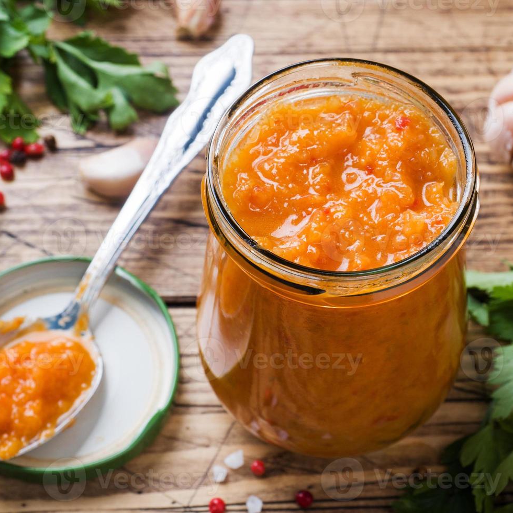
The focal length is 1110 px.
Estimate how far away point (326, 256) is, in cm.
26.1
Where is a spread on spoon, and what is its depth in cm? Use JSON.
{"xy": [20, 388], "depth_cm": 32.9}
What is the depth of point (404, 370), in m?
0.285
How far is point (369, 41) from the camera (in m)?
0.399
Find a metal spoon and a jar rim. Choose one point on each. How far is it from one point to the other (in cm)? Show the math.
Metal spoon: pixel (143, 197), depth ≈ 34.2 cm
Jar rim: pixel (450, 227), depth ≈ 25.5 cm
Difference across the image ≈ 7.9 cm
Depth difference = 34.2 - 25.5 = 8.7 cm
Straight-line distance = √(difference across the image² + depth difference²) = √(7.9² + 8.7²) = 11.8 cm
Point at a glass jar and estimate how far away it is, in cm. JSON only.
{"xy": [333, 318], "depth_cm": 26.8}
